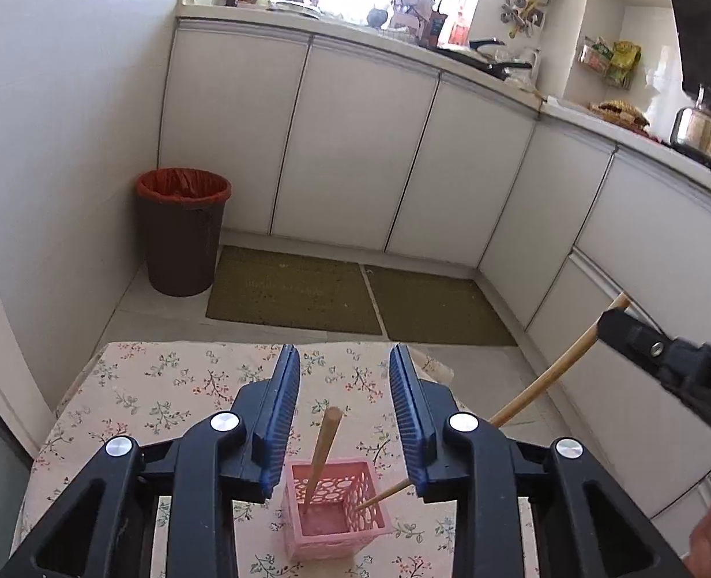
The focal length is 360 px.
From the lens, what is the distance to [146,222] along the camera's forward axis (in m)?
0.793

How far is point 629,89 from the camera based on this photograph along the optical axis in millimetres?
1059

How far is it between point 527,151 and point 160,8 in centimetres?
124.4

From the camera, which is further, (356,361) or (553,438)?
(553,438)

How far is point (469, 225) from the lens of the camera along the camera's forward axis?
1.258 meters

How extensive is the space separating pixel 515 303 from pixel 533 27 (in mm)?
1395

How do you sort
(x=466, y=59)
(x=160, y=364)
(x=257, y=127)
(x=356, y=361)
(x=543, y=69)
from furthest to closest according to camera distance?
(x=543, y=69), (x=466, y=59), (x=257, y=127), (x=356, y=361), (x=160, y=364)

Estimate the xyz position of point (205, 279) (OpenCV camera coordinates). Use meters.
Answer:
(-0.426, -0.024, 0.951)

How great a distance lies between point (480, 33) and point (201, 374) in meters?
1.761

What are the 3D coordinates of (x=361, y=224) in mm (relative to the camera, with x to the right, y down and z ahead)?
(22, -220, 1197)

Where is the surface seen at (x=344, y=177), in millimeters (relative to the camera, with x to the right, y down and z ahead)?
(-34, -351, 1083)

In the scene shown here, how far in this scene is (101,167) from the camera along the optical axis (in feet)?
1.914

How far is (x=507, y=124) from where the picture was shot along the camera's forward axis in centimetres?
104.2

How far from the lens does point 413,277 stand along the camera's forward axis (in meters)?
1.345

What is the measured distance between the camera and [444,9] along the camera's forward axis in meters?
1.268

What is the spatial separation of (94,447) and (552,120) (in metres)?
1.390

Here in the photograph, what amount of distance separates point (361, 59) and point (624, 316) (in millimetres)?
999

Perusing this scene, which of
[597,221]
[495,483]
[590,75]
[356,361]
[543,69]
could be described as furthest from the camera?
[543,69]

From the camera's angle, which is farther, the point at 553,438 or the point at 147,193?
the point at 553,438

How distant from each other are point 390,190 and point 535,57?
103.6cm

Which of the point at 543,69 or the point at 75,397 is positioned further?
the point at 543,69

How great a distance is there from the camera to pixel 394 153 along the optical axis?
105.8 cm

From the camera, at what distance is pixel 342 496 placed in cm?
32.0
